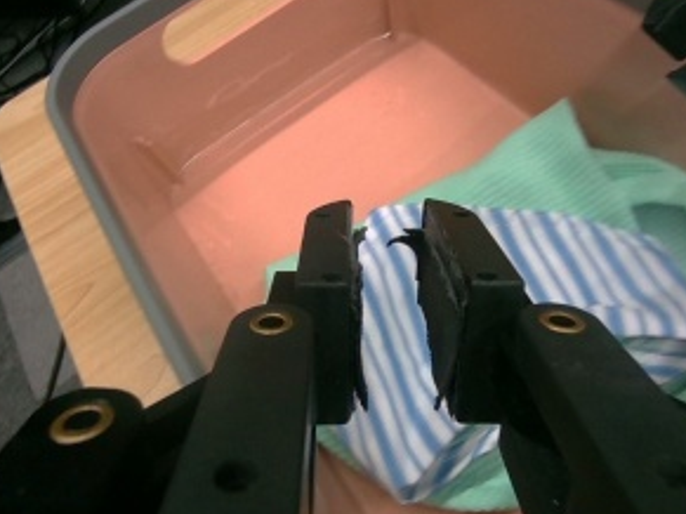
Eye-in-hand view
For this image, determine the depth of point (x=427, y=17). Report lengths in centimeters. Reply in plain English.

Around 27.1 centimetres.

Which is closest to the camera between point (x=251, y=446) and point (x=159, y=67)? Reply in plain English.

The nearer one is point (x=251, y=446).

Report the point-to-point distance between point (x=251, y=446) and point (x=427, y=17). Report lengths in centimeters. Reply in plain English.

Best guess: 26.9 centimetres.

